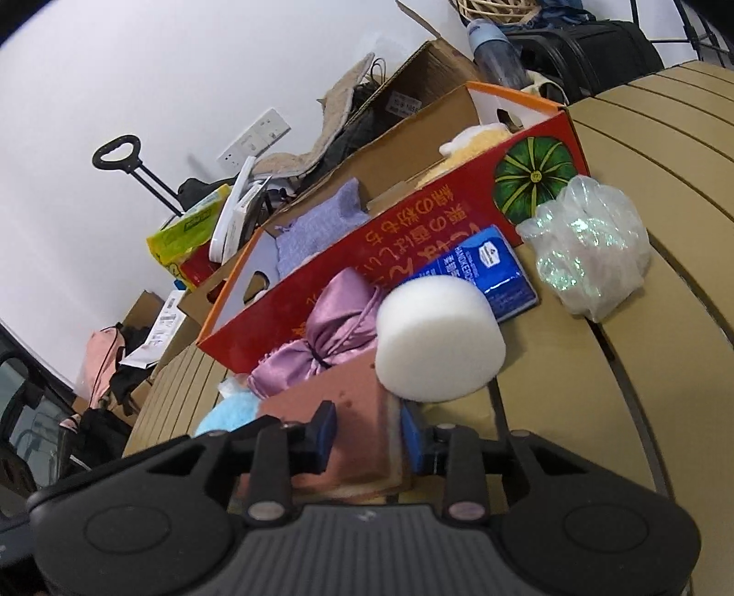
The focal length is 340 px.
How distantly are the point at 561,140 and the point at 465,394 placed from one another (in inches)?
6.01

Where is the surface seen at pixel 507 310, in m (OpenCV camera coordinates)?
(0.073, -0.011, 0.168)

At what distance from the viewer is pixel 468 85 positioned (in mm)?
290

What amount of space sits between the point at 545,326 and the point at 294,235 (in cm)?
33.4

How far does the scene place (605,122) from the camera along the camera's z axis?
219mm

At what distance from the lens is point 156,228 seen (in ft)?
3.57

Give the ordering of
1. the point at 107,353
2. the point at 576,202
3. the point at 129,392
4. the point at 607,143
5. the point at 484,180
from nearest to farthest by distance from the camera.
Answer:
the point at 576,202 → the point at 484,180 → the point at 607,143 → the point at 129,392 → the point at 107,353

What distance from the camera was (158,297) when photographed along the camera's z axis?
1.34 metres

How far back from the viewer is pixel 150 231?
1.10 meters

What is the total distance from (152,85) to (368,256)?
1.12m

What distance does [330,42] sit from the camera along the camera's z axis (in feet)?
2.16

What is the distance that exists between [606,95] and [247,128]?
938 mm

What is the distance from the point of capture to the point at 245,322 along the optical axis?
24.9 centimetres

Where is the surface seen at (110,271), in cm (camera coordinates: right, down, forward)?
(-119.3, -28.1, 123.5)

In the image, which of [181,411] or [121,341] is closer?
[181,411]

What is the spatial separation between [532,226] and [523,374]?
0.07m

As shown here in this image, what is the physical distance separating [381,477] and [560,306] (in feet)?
0.40

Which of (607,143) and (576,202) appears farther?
(607,143)

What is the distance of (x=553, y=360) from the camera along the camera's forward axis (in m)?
0.14

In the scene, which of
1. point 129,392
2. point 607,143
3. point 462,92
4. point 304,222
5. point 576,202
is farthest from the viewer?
point 129,392

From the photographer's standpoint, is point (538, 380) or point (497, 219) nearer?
point (538, 380)

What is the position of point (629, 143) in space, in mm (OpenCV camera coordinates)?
(213, -154, 184)

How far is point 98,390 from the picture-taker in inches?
46.68
